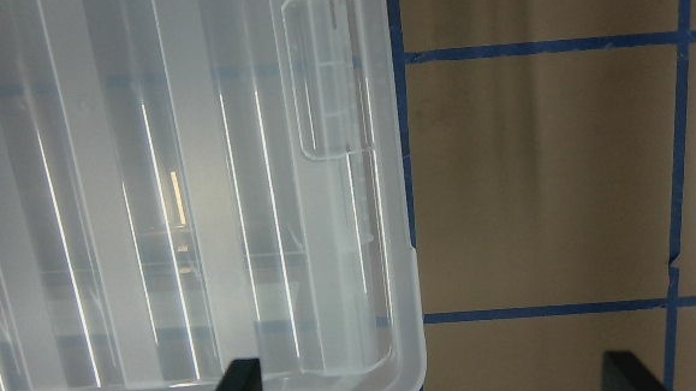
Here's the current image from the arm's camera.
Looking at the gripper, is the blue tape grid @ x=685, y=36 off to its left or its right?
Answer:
right
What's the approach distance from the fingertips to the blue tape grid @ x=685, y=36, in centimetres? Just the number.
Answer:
31.8
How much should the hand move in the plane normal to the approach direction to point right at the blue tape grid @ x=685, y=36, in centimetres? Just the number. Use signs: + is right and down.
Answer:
(23.4, -13.0)
